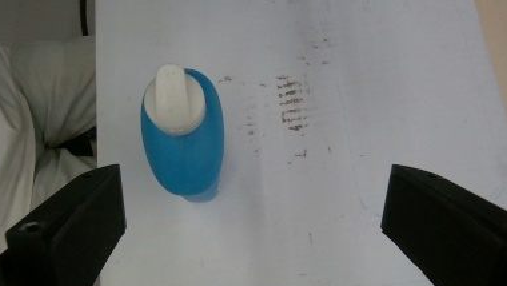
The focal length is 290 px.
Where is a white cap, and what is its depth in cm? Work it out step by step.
Position in the image: (174, 96)
Opposite edges: (154, 80), (198, 124)
Span in pixels = √((198 − 154)² + (124 − 80)²) = 62 px
Actual span ≈ 3.2 cm
Depth = focal length × actual span / span in pixels = 290 × 3.2 / 62 = 15.0 cm
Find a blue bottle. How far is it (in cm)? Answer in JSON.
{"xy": [180, 112], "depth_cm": 15.2}
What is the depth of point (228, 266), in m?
0.322
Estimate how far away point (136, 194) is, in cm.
33.6
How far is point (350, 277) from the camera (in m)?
0.320
